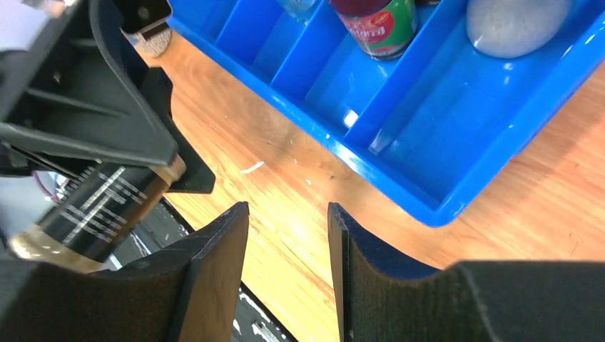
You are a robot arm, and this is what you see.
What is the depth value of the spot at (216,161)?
Approximately 367 mm.
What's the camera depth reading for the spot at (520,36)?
Approximately 208 mm.
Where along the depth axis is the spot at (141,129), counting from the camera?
Approximately 154 mm.
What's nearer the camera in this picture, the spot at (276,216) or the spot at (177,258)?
The spot at (177,258).
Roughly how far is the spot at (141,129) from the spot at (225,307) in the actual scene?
Approximately 102 mm.
